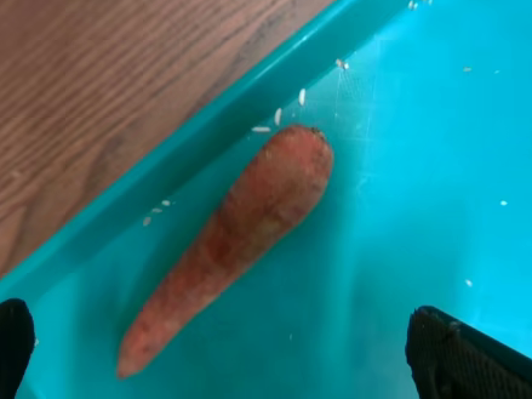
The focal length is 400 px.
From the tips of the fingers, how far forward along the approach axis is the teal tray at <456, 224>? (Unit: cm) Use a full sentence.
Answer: The axial distance from the jaws to the teal tray at <456, 224> is 5.1 cm.
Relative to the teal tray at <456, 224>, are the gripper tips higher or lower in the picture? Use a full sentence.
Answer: In the picture, the gripper tips appear lower than the teal tray at <456, 224>.
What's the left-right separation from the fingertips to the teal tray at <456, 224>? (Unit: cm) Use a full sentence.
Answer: Relative to the jaws, the side-to-side position of the teal tray at <456, 224> is 8.7 cm to the right.
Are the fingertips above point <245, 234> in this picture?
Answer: No.
